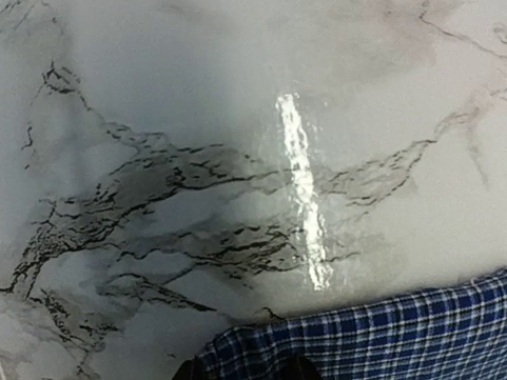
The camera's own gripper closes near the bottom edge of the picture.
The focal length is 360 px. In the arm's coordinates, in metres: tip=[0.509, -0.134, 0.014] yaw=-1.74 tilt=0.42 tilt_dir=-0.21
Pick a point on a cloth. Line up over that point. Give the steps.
Cloth: pixel (472, 358)
Spot straight below the gripper: (247, 376)
Offset right in the picture ~ 0.075 m
Offset up in the picture ~ -0.003 m
Picture right, in the arm's axes = (cos(yaw), sin(yaw)) = (cos(-1.74), sin(-1.74)) = (-0.168, -0.986)
Picture up, in the arm's axes = (-sin(yaw), cos(yaw)) = (0.986, -0.168)
Move = offset right * picture right + offset up * picture up = 0.075 * (-0.168, -0.986) + (-0.003) * (0.986, -0.168) = (-0.016, -0.073) m
Goal = tip + move = (0.509, -0.134) + (-0.016, -0.073) = (0.493, -0.207) m
Distance to move = sqrt((-0.016)**2 + (-0.073)**2) = 0.075 m
Lined up before the move (within 0.02 m)? 0.075 >= 0.02, so no
